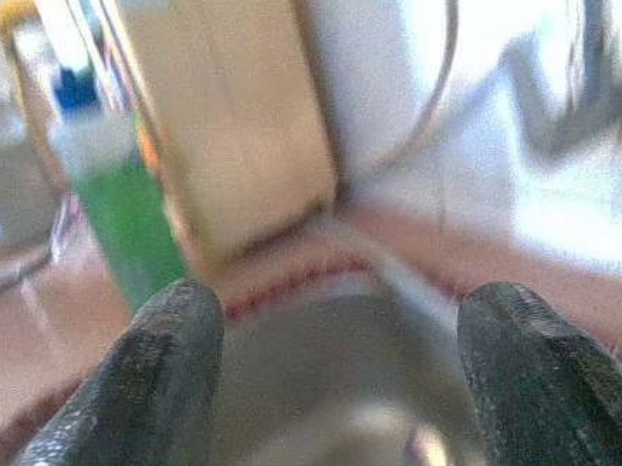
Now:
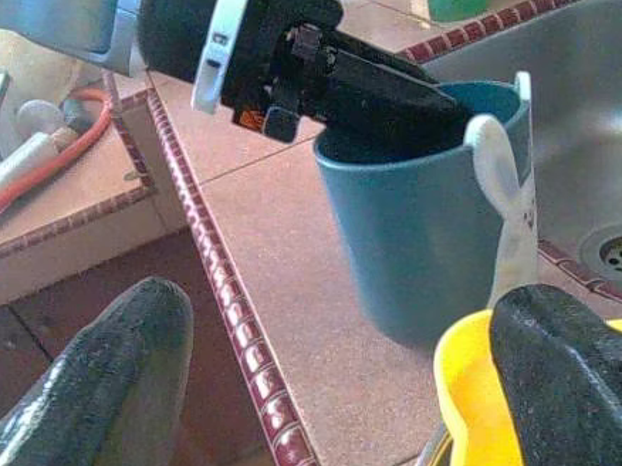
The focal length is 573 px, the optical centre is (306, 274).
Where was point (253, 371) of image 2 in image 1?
out of view
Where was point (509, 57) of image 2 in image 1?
hidden
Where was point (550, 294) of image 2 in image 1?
on the gripper
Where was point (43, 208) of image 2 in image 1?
out of view
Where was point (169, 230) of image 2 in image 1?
out of view
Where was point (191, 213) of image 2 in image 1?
out of view
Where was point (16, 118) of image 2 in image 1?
out of view
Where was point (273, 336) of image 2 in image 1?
out of view
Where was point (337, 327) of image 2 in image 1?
out of view
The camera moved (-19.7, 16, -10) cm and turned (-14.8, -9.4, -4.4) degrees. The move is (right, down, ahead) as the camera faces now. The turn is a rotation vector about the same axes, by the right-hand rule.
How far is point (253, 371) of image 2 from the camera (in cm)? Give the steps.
Same point in image 1: out of view, so can't triangulate
Depth ~ 28.2 cm
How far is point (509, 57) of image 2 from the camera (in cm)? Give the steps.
Same point in image 1: hidden, so can't triangulate
Depth ~ 55.3 cm
